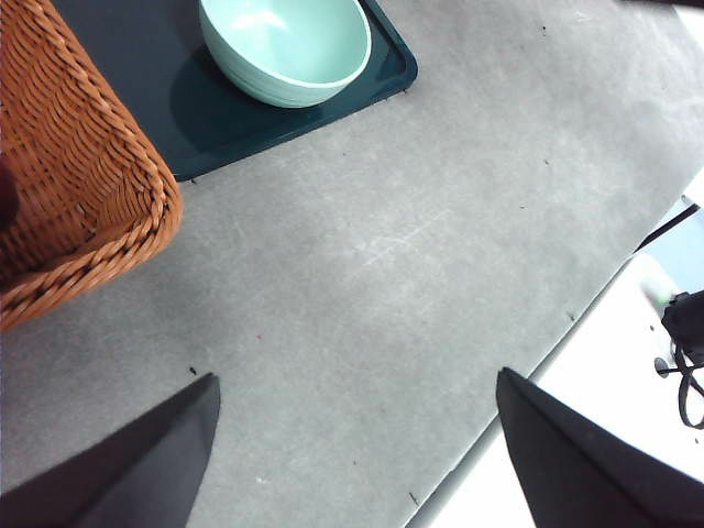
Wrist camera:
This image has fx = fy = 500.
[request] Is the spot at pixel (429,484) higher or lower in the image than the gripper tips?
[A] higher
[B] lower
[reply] B
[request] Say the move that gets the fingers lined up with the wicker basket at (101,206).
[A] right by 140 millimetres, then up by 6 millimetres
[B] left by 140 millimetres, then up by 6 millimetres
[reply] B
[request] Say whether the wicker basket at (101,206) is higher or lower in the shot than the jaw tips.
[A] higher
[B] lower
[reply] A
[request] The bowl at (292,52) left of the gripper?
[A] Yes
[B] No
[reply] A
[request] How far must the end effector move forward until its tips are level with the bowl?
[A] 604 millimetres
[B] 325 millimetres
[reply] B
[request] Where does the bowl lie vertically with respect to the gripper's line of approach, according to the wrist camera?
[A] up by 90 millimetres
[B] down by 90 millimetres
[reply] A
